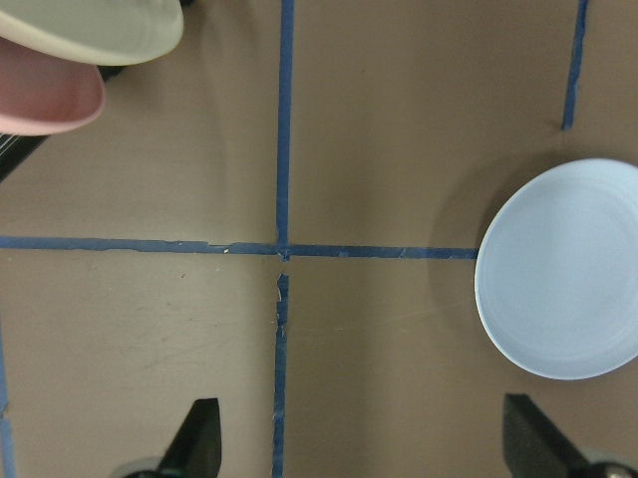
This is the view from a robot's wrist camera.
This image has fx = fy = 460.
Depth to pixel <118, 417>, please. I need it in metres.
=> 0.415 metres
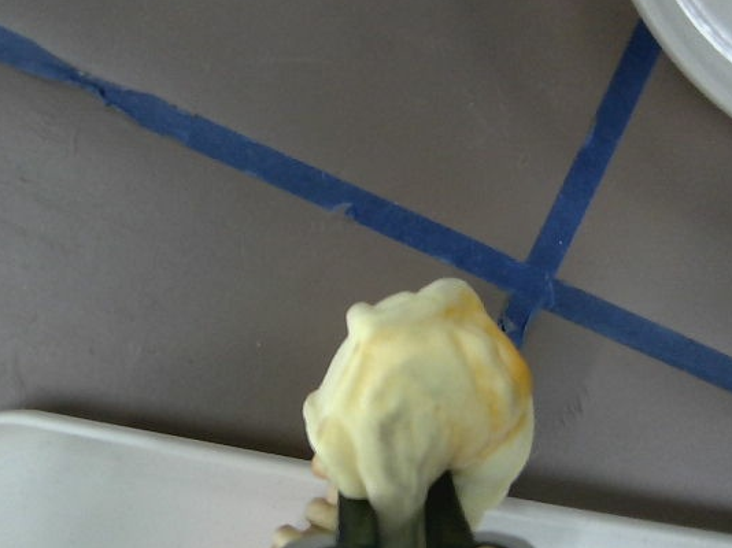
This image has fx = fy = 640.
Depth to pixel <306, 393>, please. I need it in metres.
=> 0.193 metres
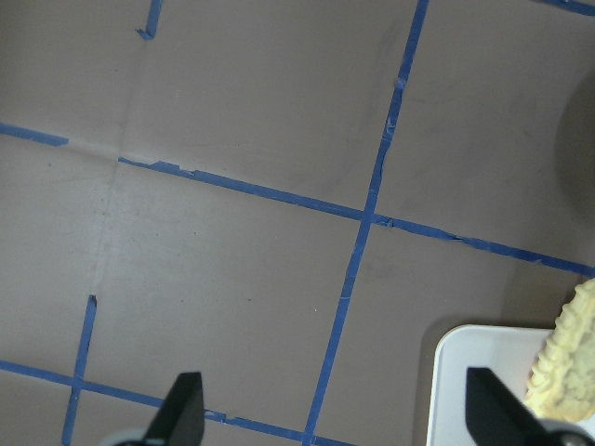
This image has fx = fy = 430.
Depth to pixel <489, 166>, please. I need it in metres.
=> 0.419 metres
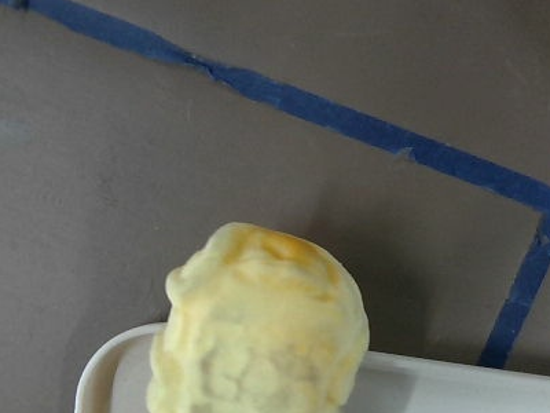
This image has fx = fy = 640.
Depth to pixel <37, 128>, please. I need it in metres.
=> 0.245 metres
